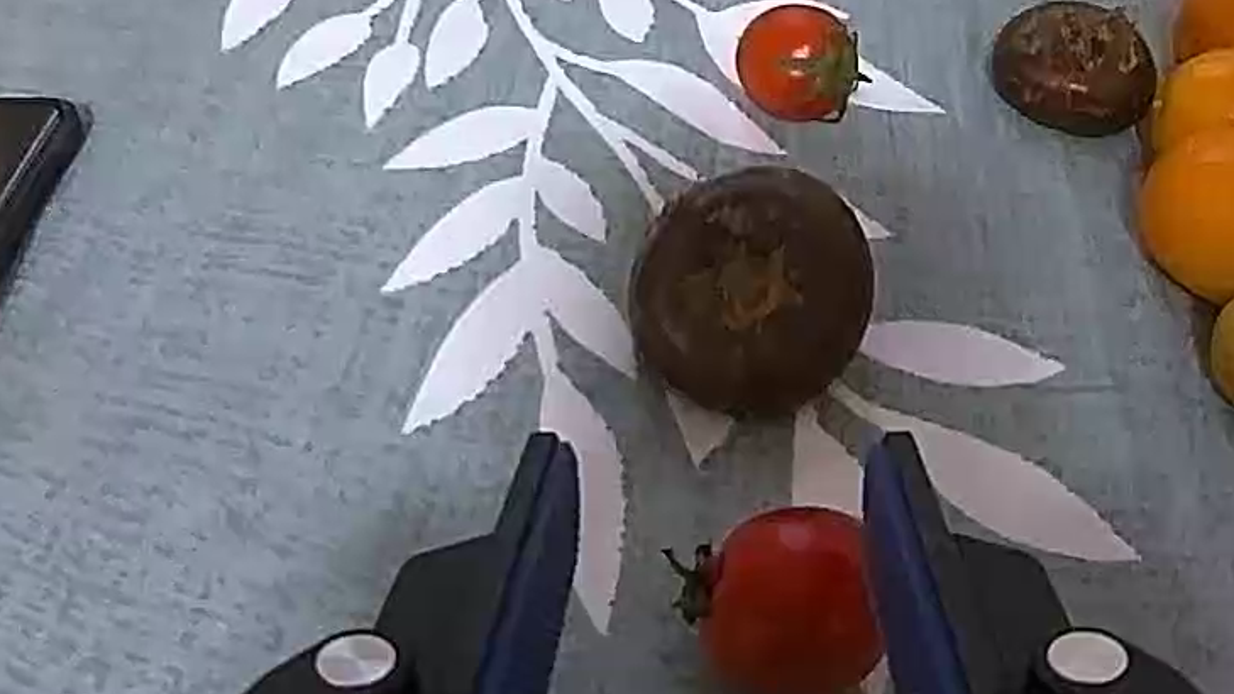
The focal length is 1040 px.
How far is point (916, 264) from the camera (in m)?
0.21
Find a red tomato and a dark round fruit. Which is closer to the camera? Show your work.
Red tomato: at (784, 605), depth ≈ 12.9 cm
Dark round fruit: at (755, 276), depth ≈ 17.2 cm
Depths: 12.9 < 17.2
Closer to the camera: red tomato
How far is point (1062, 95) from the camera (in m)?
0.24
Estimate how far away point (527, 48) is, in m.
0.25
